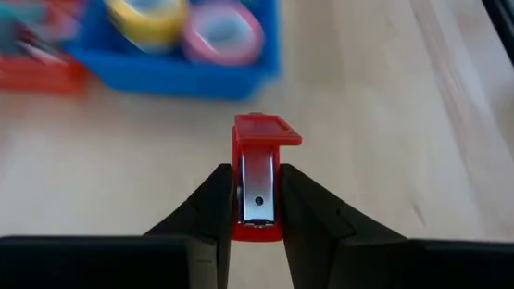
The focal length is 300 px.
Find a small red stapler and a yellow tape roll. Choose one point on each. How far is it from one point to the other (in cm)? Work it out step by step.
Small red stapler: at (257, 178), depth ≈ 9.5 cm
Yellow tape roll: at (146, 6), depth ≈ 24.5 cm
Gap in the image plane ≈ 13.7 cm
Depth gap = 24.5 - 9.5 = 15.0 cm
Distance = sqrt(gap in the image plane^2 + depth gap^2) = sqrt(13.7^2 + 15.0^2) = 20.3 cm
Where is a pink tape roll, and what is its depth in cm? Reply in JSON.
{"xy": [223, 31], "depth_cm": 24.1}
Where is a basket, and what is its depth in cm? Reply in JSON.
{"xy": [187, 67], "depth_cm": 21.9}
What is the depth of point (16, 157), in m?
0.231
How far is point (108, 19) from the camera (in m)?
0.257
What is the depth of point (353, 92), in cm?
28.3
